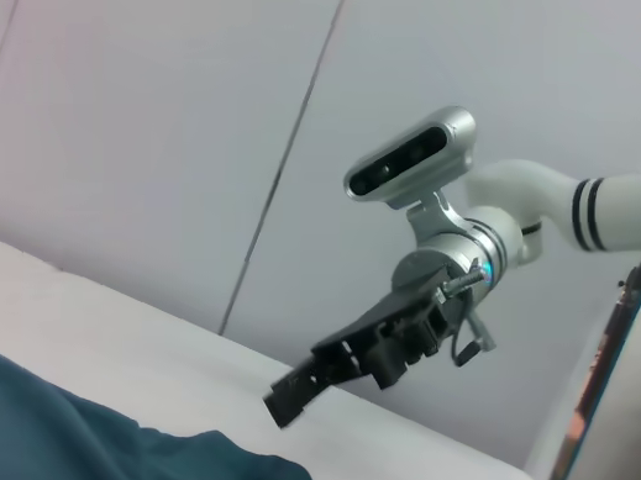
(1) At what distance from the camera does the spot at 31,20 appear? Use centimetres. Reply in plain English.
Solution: The camera sees the spot at 31,20 at a depth of 93.9 centimetres.
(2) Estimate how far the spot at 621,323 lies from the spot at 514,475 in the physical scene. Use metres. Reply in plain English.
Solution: The straight-line distance between the spot at 514,475 and the spot at 621,323 is 2.101 metres.
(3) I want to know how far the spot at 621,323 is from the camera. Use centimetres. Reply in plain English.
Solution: The z-distance from the camera to the spot at 621,323 is 270.7 centimetres.
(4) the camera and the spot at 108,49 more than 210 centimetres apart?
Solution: no
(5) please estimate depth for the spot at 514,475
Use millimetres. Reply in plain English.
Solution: Seen from the camera, the spot at 514,475 lies at a depth of 799 millimetres.
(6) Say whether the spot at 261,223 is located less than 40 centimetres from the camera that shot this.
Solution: no
